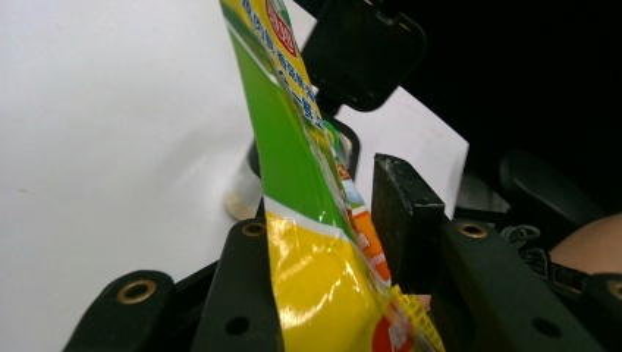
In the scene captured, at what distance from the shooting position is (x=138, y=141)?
0.252m

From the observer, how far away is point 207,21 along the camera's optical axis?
362 millimetres

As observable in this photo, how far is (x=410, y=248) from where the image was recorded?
81mm

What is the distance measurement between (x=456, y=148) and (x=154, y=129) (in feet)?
1.291

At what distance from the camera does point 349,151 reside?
0.764ft

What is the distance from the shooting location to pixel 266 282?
6.2 cm

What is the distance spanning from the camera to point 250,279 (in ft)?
0.206

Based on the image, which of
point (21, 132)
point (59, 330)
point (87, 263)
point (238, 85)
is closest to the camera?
point (59, 330)

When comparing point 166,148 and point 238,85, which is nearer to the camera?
point 166,148

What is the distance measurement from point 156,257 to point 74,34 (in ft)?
0.702

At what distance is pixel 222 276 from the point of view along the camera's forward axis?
0.063 metres

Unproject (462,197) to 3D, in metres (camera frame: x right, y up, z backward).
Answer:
(0.715, -0.099, -1.496)

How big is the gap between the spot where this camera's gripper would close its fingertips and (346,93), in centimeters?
14.6

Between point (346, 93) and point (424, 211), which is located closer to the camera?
point (424, 211)

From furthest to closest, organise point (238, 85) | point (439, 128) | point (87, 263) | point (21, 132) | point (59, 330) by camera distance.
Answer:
1. point (439, 128)
2. point (238, 85)
3. point (21, 132)
4. point (87, 263)
5. point (59, 330)

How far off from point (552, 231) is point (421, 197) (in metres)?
0.383

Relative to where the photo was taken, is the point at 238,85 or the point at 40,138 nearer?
the point at 40,138

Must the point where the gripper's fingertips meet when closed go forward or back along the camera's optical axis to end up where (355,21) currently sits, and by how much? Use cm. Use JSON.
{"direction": "forward", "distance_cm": 9.5}

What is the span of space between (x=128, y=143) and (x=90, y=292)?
0.369 feet

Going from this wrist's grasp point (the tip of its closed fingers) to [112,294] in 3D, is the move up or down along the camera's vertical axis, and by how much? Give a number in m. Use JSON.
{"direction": "down", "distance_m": 0.020}

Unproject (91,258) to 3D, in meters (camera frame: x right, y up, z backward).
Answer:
(-0.138, -0.052, -0.199)

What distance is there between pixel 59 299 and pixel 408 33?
0.872 ft

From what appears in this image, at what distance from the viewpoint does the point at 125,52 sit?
29.0 cm

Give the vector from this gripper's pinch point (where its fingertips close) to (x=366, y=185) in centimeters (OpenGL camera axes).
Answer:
(4.9, -0.8, -22.9)

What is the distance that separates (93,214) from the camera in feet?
0.695

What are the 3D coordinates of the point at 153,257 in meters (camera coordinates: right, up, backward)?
(-0.107, -0.055, -0.215)

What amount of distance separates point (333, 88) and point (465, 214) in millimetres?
1333
